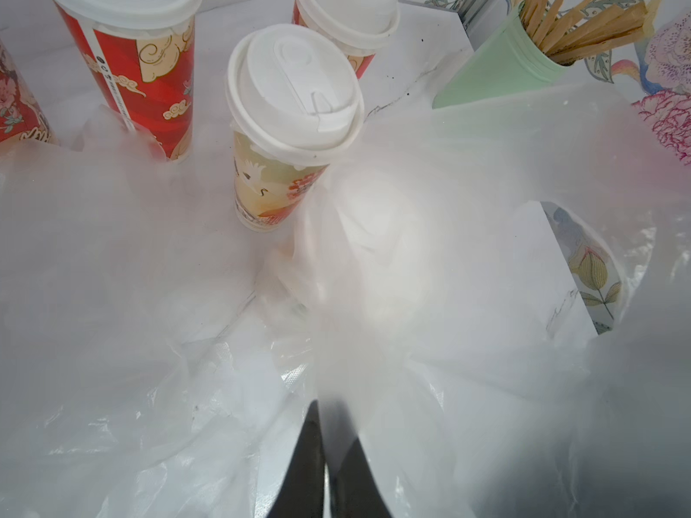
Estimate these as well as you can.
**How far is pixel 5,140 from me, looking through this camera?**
About 205 mm

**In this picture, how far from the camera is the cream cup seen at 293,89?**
About 164 mm

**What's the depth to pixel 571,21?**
About 337 mm

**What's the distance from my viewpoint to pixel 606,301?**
About 556 mm

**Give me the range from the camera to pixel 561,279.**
About 517 mm

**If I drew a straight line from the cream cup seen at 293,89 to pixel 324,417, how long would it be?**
About 157 mm

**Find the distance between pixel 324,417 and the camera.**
About 89 mm

